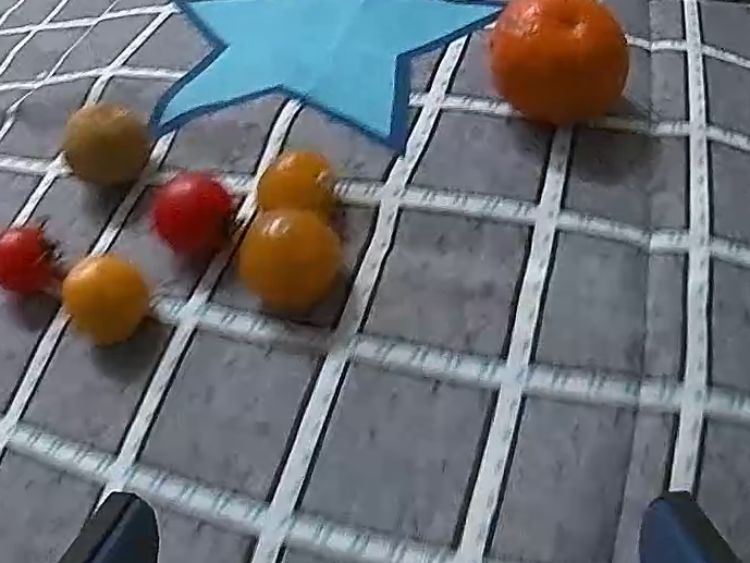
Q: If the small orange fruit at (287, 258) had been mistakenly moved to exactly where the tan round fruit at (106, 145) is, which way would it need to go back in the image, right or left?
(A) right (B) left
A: A
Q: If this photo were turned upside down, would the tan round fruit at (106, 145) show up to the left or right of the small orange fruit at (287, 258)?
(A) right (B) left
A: A
